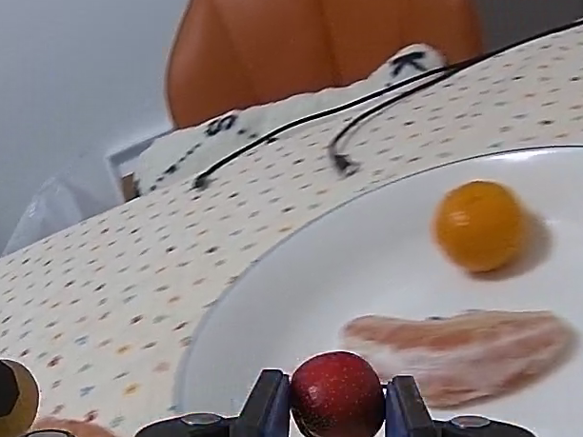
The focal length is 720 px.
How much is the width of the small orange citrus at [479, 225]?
Approximately 3.9 cm.
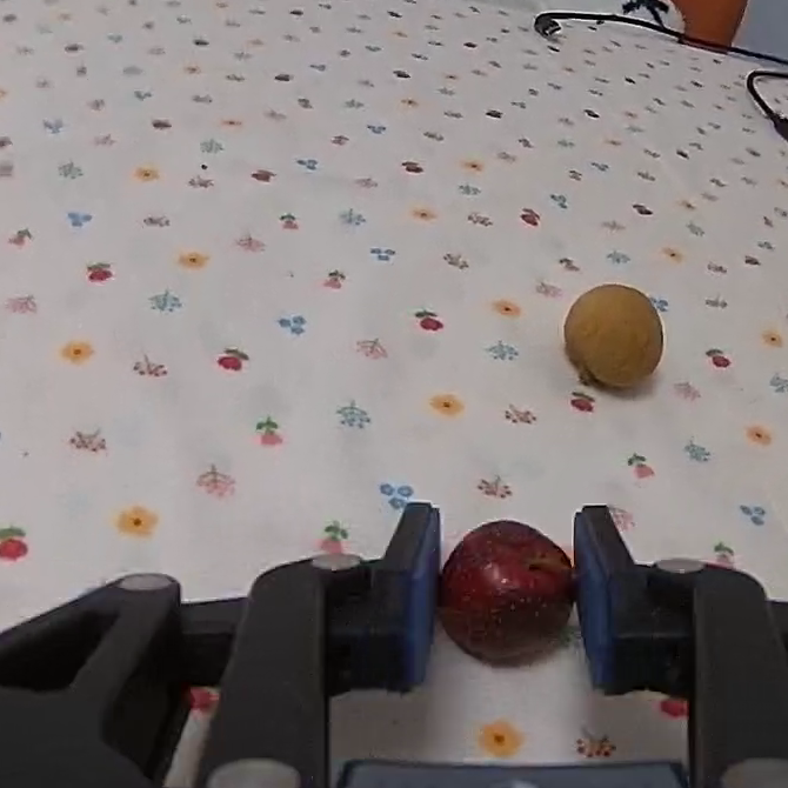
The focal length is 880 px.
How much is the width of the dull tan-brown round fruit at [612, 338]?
Approximately 2.6 cm.
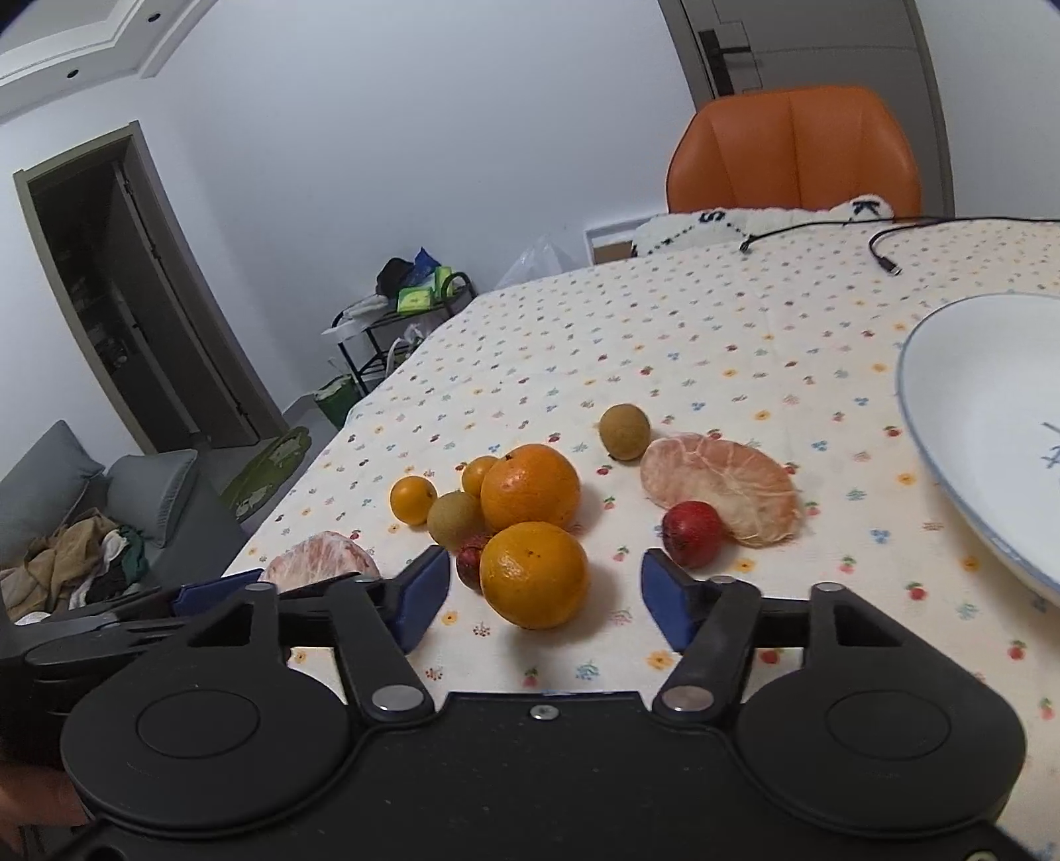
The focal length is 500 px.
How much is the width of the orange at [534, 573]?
Approximately 3.8 cm.
